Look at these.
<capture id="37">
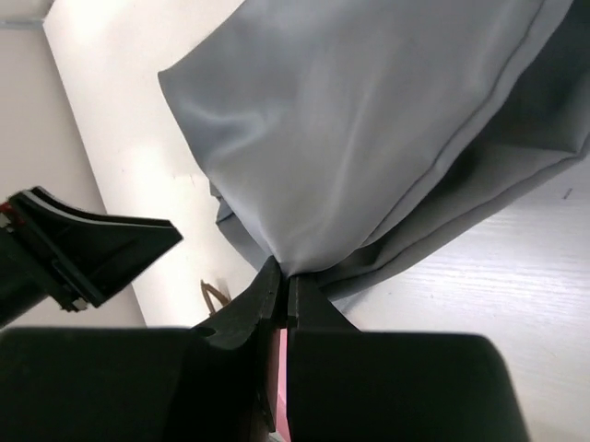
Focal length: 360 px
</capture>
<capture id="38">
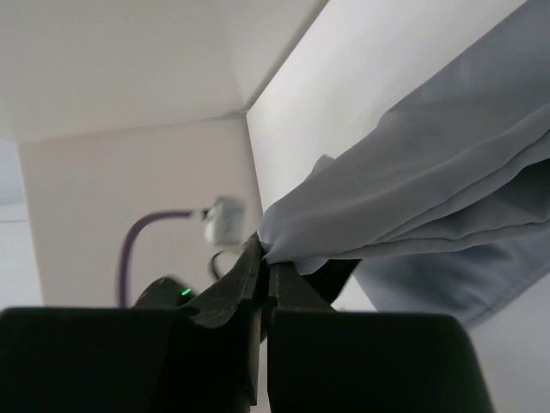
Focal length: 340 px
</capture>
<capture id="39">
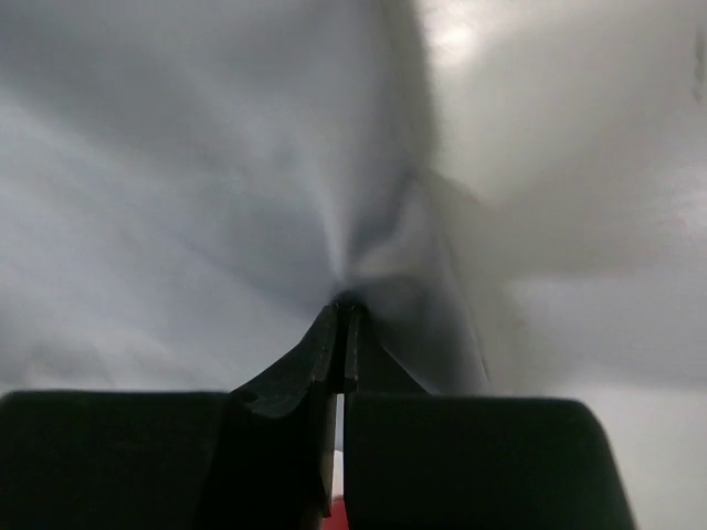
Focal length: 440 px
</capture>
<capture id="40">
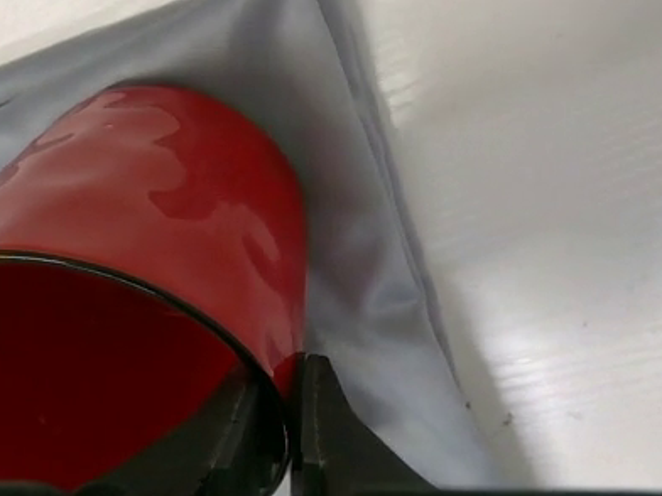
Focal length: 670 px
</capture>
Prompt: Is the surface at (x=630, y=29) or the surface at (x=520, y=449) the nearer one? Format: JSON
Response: {"estimate": "surface at (x=630, y=29)"}

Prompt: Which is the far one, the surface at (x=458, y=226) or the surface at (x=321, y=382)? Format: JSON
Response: {"estimate": "surface at (x=458, y=226)"}

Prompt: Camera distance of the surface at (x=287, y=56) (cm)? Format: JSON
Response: {"estimate_cm": 18.7}

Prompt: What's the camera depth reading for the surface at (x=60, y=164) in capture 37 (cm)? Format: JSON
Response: {"estimate_cm": 68.2}

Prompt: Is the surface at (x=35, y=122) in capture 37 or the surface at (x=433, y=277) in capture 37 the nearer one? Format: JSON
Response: {"estimate": "surface at (x=433, y=277) in capture 37"}

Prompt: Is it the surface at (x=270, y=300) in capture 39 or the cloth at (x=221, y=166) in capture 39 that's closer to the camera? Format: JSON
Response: {"estimate": "cloth at (x=221, y=166) in capture 39"}

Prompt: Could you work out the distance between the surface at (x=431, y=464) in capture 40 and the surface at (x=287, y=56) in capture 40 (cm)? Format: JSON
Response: {"estimate_cm": 13.5}

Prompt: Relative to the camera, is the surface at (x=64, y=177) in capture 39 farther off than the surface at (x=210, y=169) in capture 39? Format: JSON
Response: {"estimate": true}

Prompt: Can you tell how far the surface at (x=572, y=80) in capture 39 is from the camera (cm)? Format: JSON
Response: {"estimate_cm": 9.8}

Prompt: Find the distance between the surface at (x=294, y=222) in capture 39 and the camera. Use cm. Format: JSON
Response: {"estimate_cm": 14.5}

